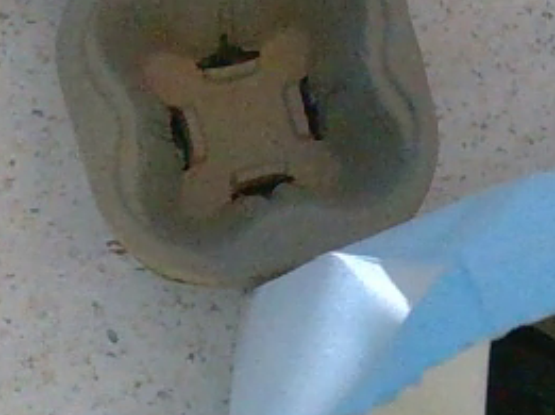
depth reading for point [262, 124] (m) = 0.291
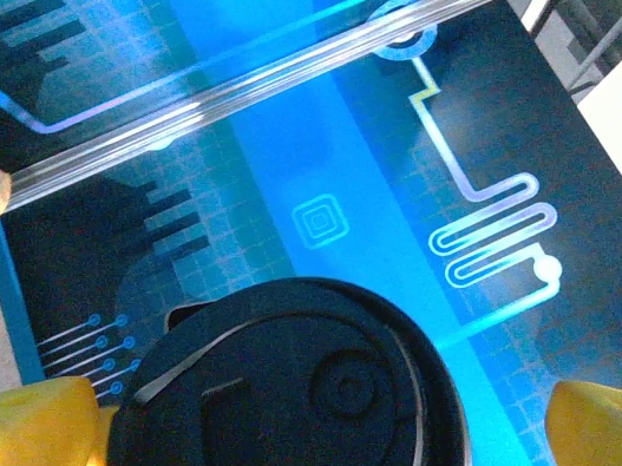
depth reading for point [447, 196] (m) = 0.720
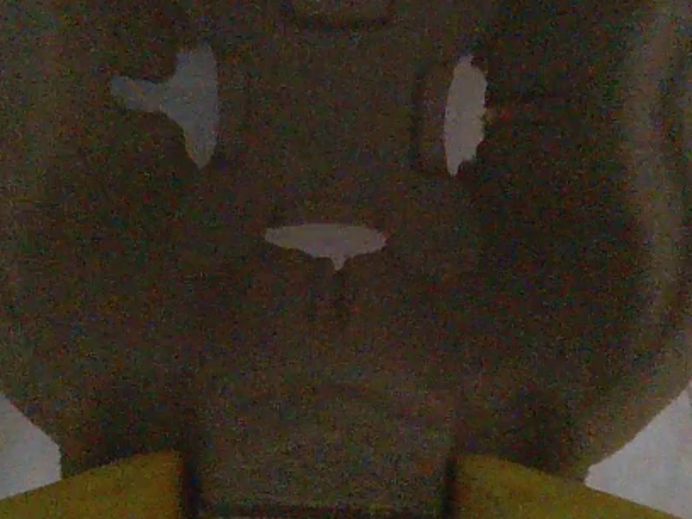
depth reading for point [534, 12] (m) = 0.105
